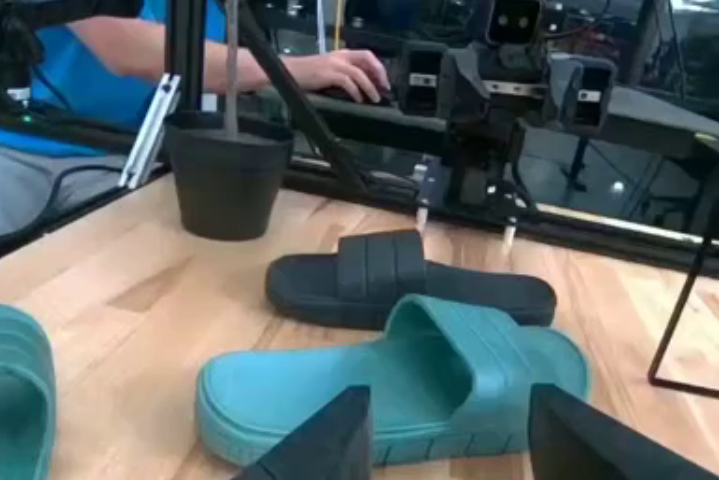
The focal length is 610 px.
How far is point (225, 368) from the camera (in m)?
0.332
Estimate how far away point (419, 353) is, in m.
0.396
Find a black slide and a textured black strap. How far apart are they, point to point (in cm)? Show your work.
Black slide: at (338, 288), depth ≈ 45.6 cm
Textured black strap: at (380, 258), depth ≈ 47.1 cm
Gap in the image plane ≈ 3.9 cm
Depth gap = 47.1 - 45.6 = 1.5 cm
Distance = sqrt(gap in the image plane^2 + depth gap^2) = sqrt(3.9^2 + 1.5^2) = 4.2 cm
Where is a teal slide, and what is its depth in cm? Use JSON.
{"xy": [441, 415], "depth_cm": 34.5}
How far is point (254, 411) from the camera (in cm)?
31.5
